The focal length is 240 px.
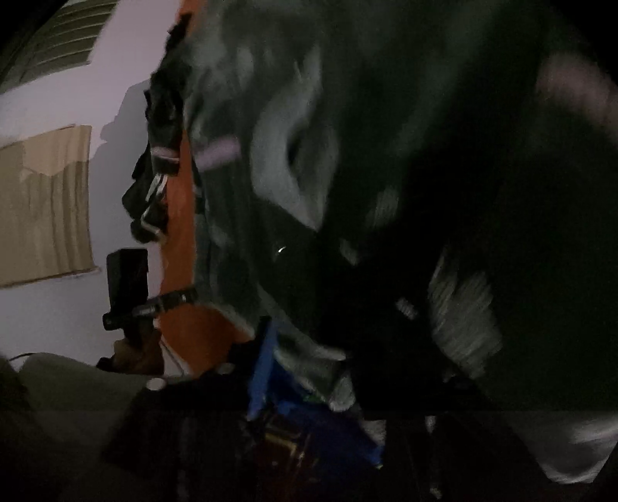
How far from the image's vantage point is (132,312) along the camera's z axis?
0.912 ft

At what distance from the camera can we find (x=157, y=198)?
573 millimetres

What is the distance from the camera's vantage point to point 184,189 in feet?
1.38

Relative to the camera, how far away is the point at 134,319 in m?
0.28

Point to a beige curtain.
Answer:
(43, 205)

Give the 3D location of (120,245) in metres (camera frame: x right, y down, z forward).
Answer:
(-0.846, -0.059, 0.822)

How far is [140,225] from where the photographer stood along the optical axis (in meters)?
0.63

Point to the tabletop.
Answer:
[182, 216]

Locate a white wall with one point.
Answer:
(77, 97)

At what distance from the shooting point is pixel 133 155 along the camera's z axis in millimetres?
751

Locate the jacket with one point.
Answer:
(386, 174)

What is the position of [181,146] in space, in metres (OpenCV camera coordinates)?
(-0.269, -0.237, 0.410)

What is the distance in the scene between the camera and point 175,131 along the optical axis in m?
0.39

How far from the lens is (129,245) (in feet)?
2.78
